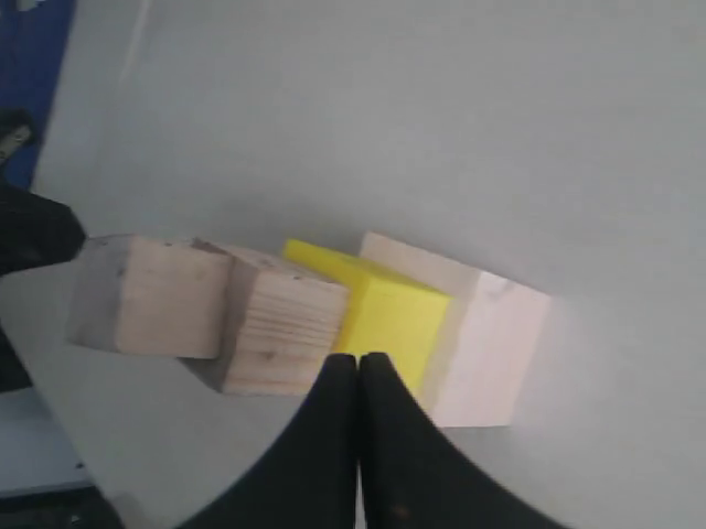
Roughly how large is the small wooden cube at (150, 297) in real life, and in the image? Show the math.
Real size: about 5.3 cm
Edge pixels: (76, 286), (224, 308)
Size in pixels = sqrt((224 - 76)^2 + (308 - 286)^2) = 150 px
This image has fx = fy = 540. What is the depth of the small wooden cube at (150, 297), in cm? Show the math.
Distance = focal length * real size / size in pixels = 540 * 5.3 / 150 = 19.1 cm
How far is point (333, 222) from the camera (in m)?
0.46
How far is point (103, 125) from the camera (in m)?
0.84
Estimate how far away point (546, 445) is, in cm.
30.2
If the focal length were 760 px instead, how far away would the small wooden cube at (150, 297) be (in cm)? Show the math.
Distance = focal length * real size / size in pixels = 760 * 5.3 / 150 = 26.9 cm
